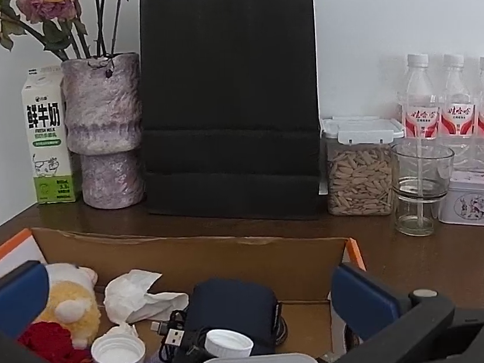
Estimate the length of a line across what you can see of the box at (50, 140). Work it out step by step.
Actual size ≈ 23.1 cm
Edges: (39, 68), (60, 202)
Size in pixels = sqrt((60 - 39)^2 + (202 - 68)^2) = 136 px
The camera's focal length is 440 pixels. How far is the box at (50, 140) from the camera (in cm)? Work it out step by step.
Distance = focal length * actual size / size in pixels = 440 * 23.1 / 136 = 74.7 cm
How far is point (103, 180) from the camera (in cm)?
67.6
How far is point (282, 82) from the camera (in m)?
0.555
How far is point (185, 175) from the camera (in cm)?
62.6
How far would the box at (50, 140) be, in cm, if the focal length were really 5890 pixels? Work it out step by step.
Distance = focal length * actual size / size in pixels = 5890 * 23.1 / 136 = 1000.4 cm
